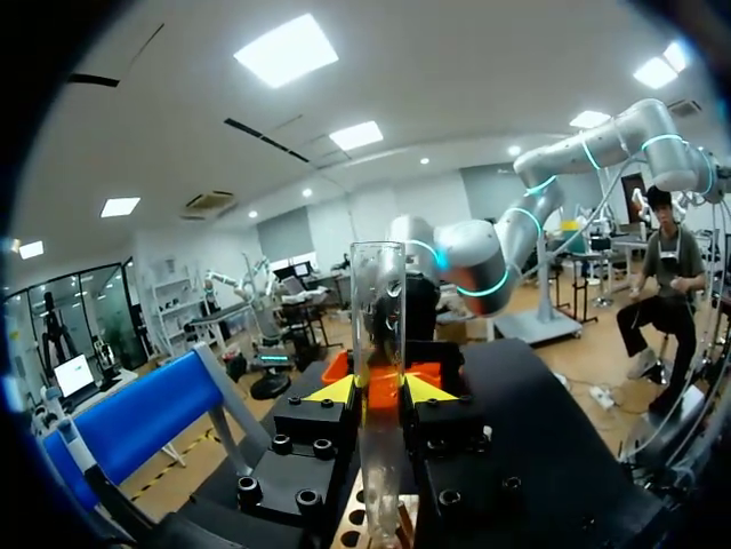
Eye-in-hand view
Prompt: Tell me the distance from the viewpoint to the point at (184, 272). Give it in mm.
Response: 3690 millimeters

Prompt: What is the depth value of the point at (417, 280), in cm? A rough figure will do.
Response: 25 centimeters

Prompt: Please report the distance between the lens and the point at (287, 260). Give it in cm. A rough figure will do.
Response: 586 centimeters

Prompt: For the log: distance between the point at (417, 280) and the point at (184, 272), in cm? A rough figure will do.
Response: 518 centimeters

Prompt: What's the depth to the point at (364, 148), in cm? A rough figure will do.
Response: 322 centimeters

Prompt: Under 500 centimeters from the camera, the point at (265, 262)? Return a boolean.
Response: True

